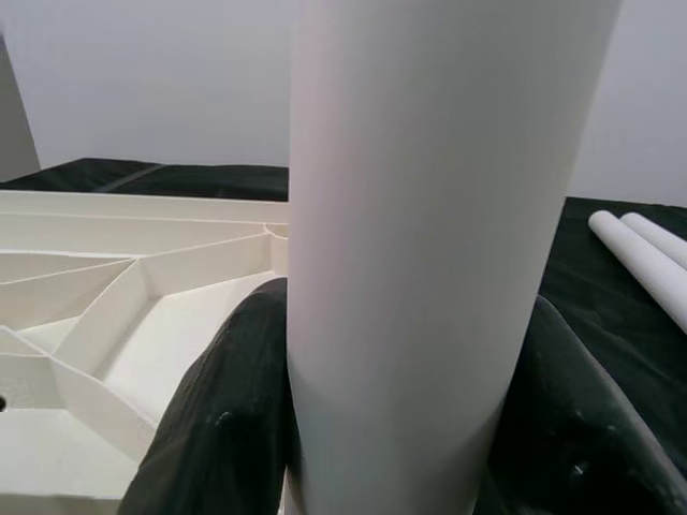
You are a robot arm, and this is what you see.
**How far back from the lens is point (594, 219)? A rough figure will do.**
About 0.45 meters from the camera.

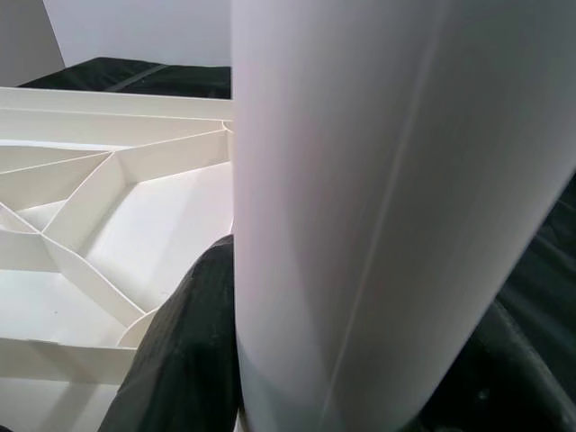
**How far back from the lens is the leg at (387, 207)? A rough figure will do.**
About 0.05 meters from the camera.

